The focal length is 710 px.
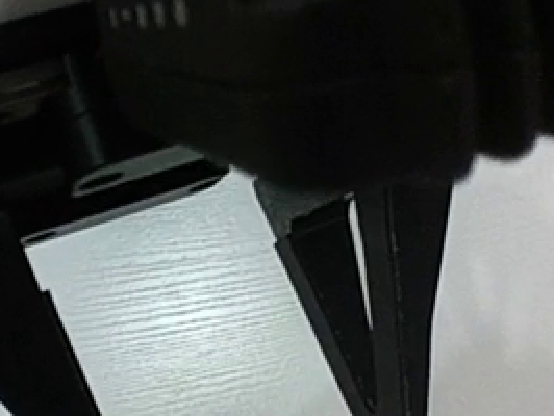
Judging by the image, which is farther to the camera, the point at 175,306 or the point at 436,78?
the point at 175,306

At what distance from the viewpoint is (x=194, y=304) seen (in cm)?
41.9

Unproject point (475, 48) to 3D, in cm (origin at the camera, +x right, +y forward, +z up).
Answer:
(1.2, 4.2, 0.9)

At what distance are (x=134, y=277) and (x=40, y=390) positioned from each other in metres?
0.32

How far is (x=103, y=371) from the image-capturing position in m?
0.39

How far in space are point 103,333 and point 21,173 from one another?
1.020 feet

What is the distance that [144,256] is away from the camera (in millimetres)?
432

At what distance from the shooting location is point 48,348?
0.341ft

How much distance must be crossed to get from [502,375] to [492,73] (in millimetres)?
410

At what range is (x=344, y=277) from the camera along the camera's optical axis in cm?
16.4

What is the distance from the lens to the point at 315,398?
1.294ft

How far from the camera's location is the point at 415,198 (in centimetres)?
12.8

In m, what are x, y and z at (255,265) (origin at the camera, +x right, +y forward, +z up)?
(-0.013, 0.439, -0.035)

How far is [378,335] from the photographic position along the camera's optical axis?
138 mm

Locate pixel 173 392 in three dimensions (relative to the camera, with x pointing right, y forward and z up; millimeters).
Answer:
(-56, 386, -103)

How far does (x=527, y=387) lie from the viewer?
1.359 ft

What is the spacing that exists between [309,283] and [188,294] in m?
0.27

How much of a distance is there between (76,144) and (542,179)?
466 millimetres

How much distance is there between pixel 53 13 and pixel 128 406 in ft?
1.03
